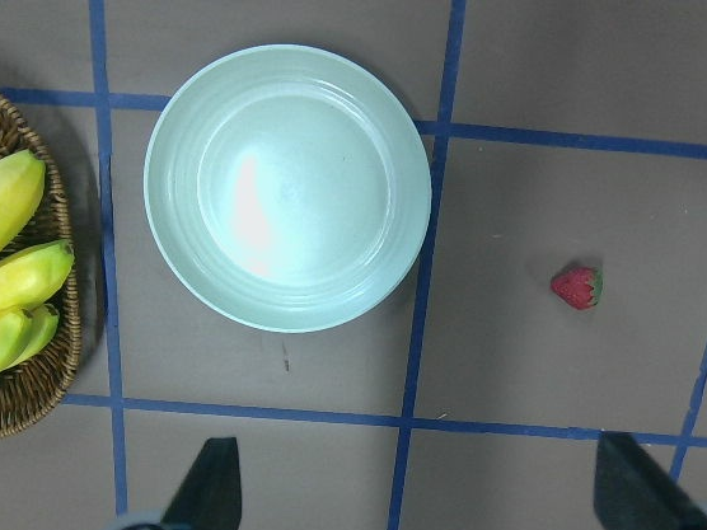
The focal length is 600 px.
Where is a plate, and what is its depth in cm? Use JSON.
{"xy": [289, 184], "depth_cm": 42.9}
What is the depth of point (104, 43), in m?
0.40
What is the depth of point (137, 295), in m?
0.46
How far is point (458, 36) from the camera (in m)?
0.40
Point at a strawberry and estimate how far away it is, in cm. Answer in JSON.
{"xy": [580, 285], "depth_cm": 43.4}
